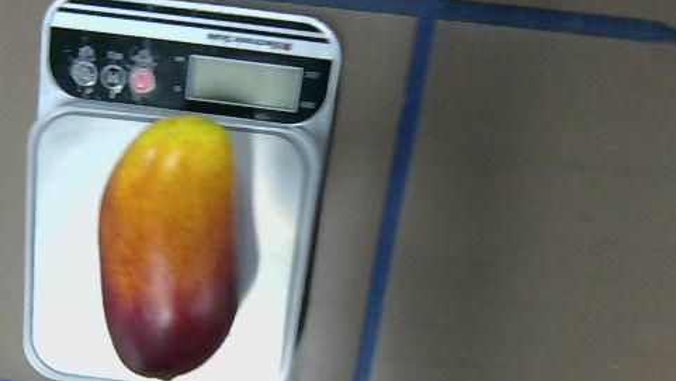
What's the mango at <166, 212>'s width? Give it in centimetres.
Something like 5.7 centimetres.

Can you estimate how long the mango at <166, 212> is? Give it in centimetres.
Around 11.4 centimetres long.

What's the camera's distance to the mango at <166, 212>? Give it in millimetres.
273 millimetres from the camera.

